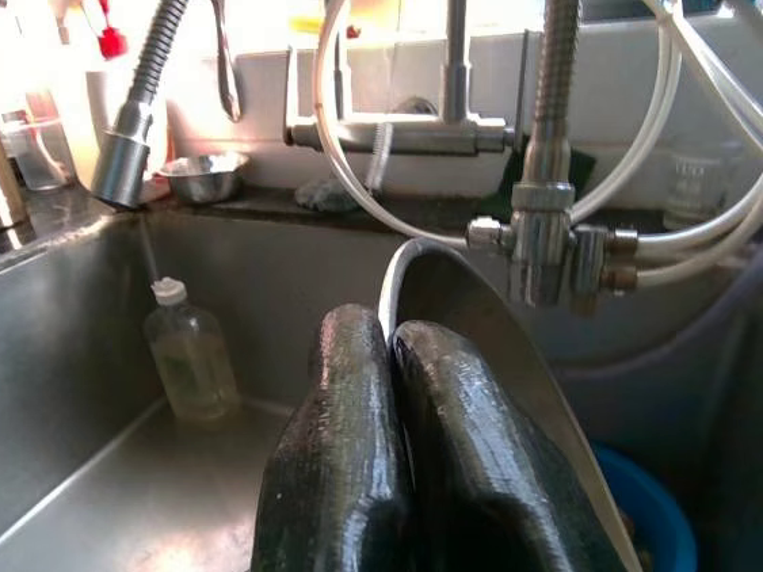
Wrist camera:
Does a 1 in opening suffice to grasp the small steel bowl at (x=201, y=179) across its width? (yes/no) No
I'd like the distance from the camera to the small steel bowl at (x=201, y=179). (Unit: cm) Around 50.1 cm
